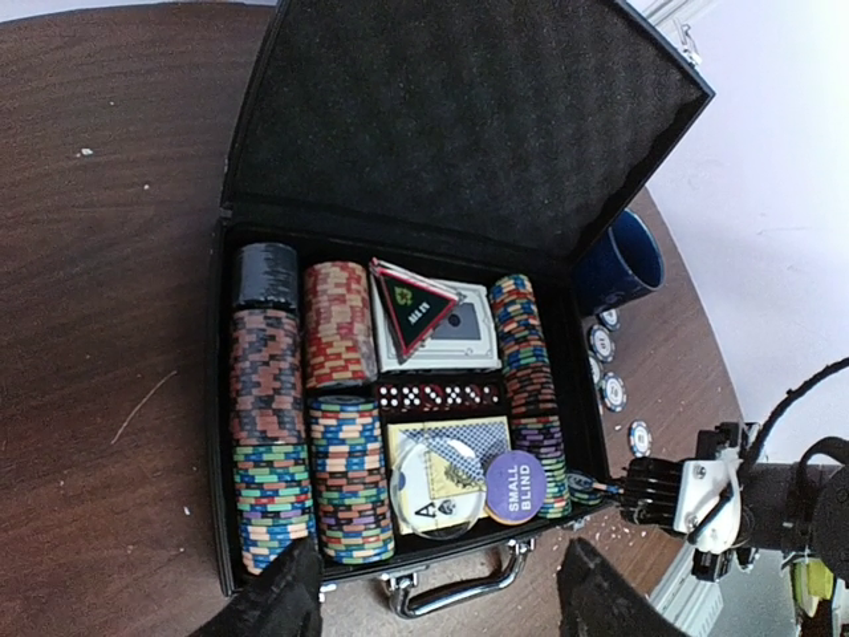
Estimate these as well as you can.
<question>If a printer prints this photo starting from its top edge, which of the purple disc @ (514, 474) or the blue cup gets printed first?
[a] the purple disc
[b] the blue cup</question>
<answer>[b] the blue cup</answer>
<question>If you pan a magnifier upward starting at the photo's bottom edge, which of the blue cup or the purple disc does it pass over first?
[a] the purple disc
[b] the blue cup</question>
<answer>[a] the purple disc</answer>
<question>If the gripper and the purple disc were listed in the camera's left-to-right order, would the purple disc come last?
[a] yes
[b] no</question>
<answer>[a] yes</answer>
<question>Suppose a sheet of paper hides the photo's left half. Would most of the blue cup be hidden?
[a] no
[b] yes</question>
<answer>[a] no</answer>
